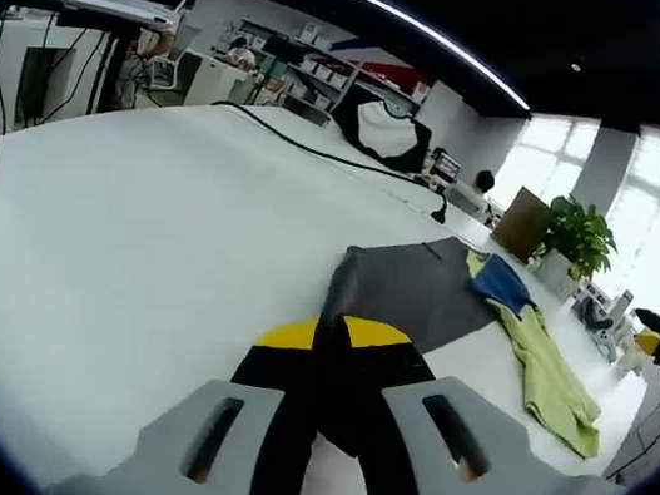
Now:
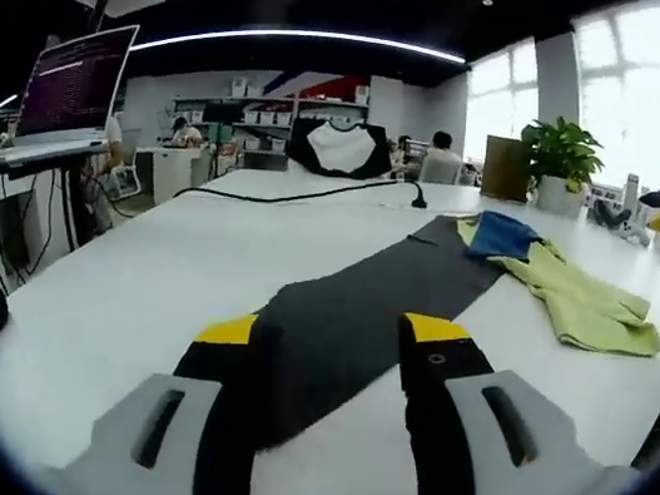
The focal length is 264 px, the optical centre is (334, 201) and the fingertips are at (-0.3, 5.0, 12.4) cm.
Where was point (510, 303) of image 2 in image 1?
[493, 352]
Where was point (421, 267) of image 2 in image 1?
[427, 279]
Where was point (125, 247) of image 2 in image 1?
[142, 132]
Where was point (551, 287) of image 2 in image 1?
[534, 353]
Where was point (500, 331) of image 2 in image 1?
[482, 374]
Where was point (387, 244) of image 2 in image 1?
[402, 242]
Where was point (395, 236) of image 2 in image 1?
[410, 237]
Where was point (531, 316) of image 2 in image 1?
[508, 372]
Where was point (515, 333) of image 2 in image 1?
[493, 382]
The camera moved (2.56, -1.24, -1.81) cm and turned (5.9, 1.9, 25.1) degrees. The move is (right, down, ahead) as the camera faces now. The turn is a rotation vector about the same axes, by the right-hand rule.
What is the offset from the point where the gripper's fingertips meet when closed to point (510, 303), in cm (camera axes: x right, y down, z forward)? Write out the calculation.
Match in image 1: (493, 352)
Lens distortion: too large to triangulate
Depth by eye ≈ 18.9 cm
Right of the camera ≈ 16.1 cm
Down from the camera ≈ 9.4 cm
Offset = (right, down, depth) - fingertips = (16.1, 9.4, 18.9) - (-0.3, 5.0, 12.4) = (16.4, 4.4, 6.5) cm
Between the fingers? no
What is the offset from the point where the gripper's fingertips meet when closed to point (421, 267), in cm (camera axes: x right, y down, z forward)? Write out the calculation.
Match in image 1: (427, 279)
Lens distortion: too large to triangulate
Depth by eye ≈ 26.7 cm
Right of the camera ≈ 9.3 cm
Down from the camera ≈ 7.1 cm
Offset = (right, down, depth) - fingertips = (9.3, 7.1, 26.7) - (-0.3, 5.0, 12.4) = (9.6, 2.1, 14.3) cm
Between the fingers? no
